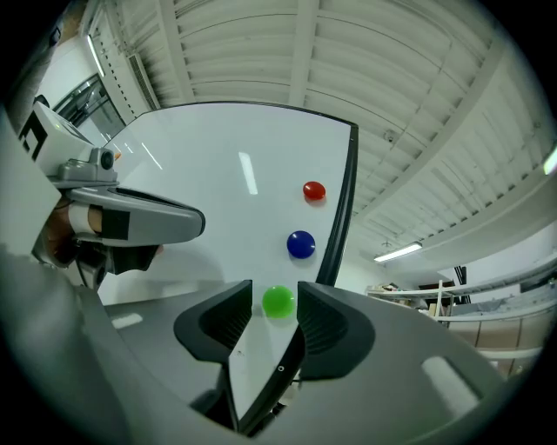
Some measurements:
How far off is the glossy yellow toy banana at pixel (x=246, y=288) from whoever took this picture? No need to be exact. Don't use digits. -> Glossy yellow toy banana not visible.
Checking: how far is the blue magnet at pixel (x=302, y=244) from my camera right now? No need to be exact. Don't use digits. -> Thirteen centimetres.
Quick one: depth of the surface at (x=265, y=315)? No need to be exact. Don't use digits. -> Eleven centimetres.
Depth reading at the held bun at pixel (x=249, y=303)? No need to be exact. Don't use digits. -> Held bun not found.
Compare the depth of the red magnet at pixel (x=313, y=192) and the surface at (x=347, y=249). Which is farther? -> The surface at (x=347, y=249).
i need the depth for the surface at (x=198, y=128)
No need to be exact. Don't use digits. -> Twenty-three centimetres.
